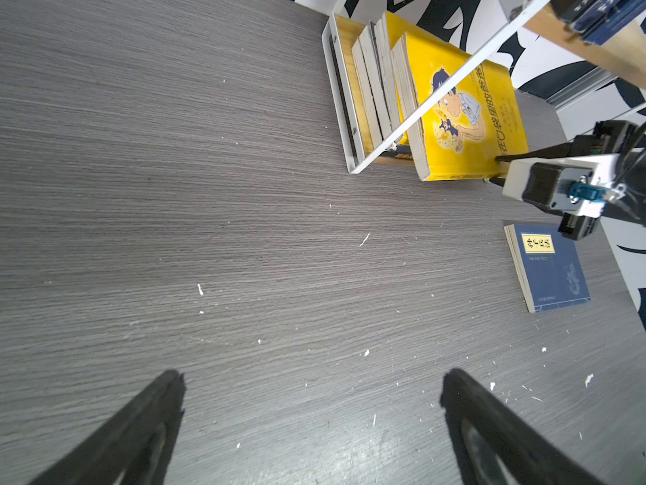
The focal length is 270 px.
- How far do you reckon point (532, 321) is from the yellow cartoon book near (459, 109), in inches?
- 12.7 inches
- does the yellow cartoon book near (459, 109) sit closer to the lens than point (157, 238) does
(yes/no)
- no
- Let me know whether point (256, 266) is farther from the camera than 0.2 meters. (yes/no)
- yes
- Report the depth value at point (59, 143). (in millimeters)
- 209 millimeters
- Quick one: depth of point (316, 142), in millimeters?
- 331 millimeters
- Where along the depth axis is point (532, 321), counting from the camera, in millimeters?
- 433 millimeters
